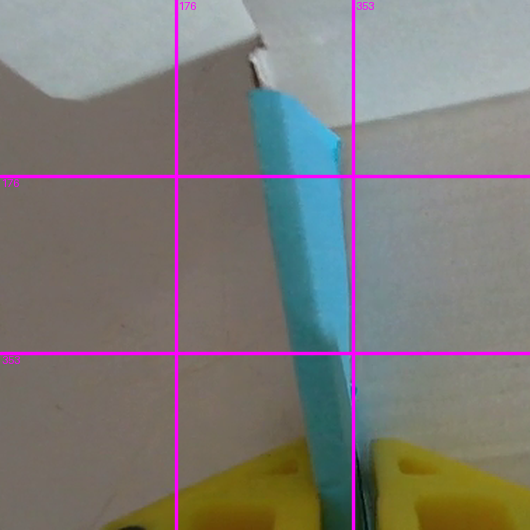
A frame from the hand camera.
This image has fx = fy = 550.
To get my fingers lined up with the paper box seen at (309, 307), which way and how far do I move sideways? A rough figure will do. Left by 6 mm
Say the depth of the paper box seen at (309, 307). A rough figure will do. 75 mm
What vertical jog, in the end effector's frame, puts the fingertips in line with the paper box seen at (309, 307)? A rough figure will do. Up by 34 mm
